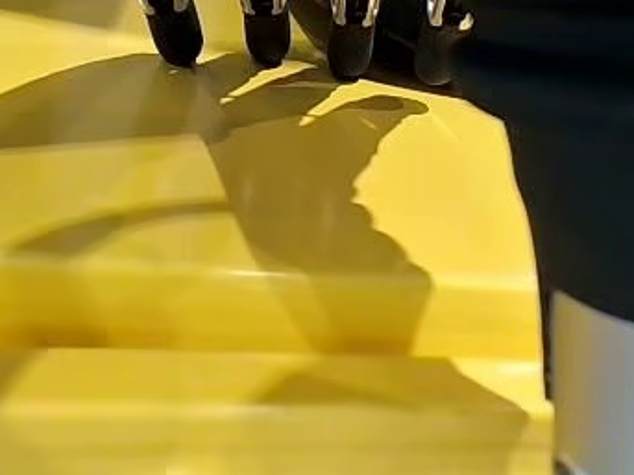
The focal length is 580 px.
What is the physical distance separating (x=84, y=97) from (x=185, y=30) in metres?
0.04

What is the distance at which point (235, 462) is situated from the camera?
0.327 feet

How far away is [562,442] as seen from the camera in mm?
77

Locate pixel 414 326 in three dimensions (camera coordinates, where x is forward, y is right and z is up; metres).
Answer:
(0.120, 0.020, -0.018)

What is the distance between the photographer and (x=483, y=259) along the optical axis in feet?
0.42

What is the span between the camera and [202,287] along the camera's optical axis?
10.6cm

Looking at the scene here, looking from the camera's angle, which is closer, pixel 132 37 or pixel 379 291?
pixel 379 291

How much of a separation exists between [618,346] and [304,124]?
11.2 cm

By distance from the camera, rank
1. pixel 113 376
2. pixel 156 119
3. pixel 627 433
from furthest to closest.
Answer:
pixel 156 119 → pixel 113 376 → pixel 627 433

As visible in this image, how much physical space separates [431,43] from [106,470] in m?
0.15

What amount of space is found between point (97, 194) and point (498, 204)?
95mm

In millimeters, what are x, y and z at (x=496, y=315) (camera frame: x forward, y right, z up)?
(122, 37, -16)

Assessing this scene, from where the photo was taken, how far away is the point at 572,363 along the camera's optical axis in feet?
0.23

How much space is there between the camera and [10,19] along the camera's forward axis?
0.567 feet

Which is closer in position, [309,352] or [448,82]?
[309,352]

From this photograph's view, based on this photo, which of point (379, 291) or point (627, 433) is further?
point (379, 291)

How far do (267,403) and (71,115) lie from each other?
89 millimetres

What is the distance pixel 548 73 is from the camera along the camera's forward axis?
5.4 cm

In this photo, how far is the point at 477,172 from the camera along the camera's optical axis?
0.16 metres

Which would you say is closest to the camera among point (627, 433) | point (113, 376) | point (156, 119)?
point (627, 433)

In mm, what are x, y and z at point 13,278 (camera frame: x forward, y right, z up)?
(101, -53, -7)

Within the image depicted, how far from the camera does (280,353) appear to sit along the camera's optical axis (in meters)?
0.11

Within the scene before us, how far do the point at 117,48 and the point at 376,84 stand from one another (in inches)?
3.30
